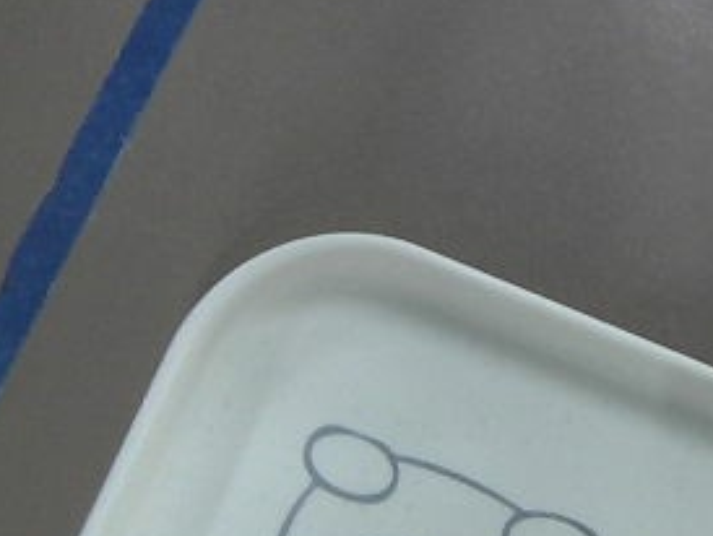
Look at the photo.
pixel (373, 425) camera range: 9.5in
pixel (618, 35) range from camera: 10.0in
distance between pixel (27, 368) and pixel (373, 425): 2.7in
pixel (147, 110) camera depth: 10.0in
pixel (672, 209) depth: 9.8in
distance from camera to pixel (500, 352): 9.5in
